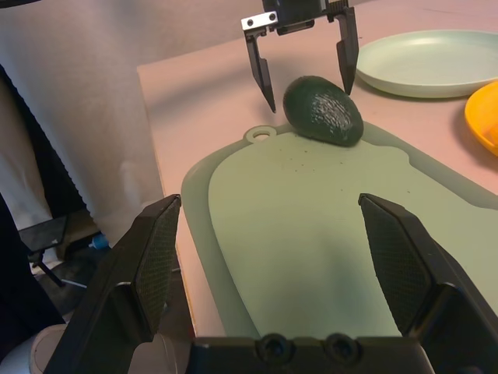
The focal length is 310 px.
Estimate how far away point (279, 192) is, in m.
0.279
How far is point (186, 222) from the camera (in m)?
0.272
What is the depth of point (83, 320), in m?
0.068
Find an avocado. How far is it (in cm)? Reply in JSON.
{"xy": [322, 113], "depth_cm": 30.5}
